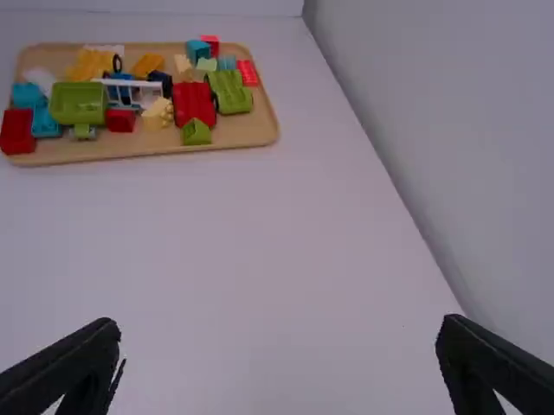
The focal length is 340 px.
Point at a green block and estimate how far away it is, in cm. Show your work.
Pixel: (195, 131)
Edge pixels: (181, 131), (210, 131)
Size in pixels = 210 - 181 = 29 px
Real size ~ 4.2 cm
Depth = focal length * real size / size in pixels = 340 * 4.2 / 29 = 49.2 cm
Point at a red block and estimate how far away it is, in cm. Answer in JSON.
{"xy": [16, 138], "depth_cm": 43.0}
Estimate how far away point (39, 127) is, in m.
0.446
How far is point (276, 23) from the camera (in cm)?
74.5
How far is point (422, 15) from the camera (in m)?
0.459
